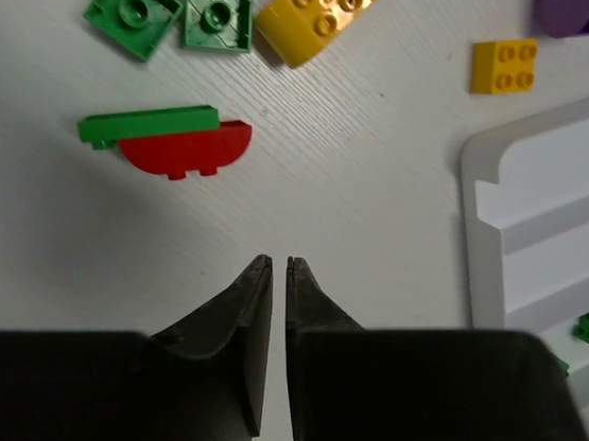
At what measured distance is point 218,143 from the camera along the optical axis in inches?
8.12

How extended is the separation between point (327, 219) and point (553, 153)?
7.24 inches

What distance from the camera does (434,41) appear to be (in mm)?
256

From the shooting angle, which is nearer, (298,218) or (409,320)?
(298,218)

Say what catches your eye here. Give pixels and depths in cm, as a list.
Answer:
- flat green plate [150, 124]: 19.4 cm
- rounded yellow brick [319, 9]: 19.2 cm
- small yellow brick [501, 65]: 25.4 cm

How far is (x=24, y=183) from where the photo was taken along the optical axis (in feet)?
0.70

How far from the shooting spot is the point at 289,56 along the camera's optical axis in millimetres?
207

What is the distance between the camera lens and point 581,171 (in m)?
0.32

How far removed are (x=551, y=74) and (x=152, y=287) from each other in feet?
1.00

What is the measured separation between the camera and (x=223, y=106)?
231 mm

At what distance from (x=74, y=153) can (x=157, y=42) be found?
0.242 feet

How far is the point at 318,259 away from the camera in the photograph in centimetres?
28.0

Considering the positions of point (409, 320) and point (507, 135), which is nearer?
point (507, 135)

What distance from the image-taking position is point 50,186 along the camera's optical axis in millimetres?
217

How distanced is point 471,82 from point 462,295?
0.16 meters

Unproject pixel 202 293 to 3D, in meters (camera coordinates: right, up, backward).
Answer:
(-0.023, -0.018, -0.106)

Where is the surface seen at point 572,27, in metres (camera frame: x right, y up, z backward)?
(0.166, 0.116, -0.246)
